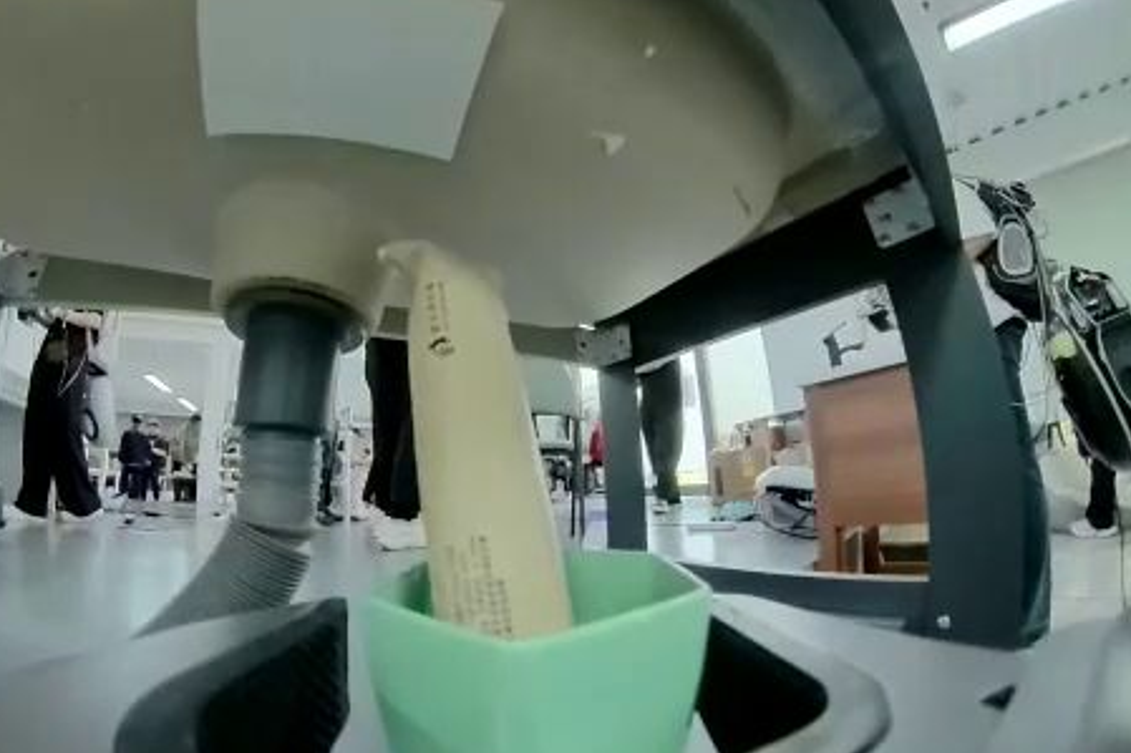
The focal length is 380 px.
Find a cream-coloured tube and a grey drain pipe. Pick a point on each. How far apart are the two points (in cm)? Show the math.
Cream-coloured tube: pixel (474, 472), depth ≈ 9.1 cm
Grey drain pipe: pixel (285, 406), depth ≈ 12.3 cm
Gap across the image ≈ 7.6 cm
Depth gap = 12.3 - 9.1 = 3.2 cm
Total distance = √(gap across the image² + depth gap²) = √(7.6² + 3.2²) = 8.2 cm
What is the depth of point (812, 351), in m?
3.030
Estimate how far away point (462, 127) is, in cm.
10.8
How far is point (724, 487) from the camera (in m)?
3.117
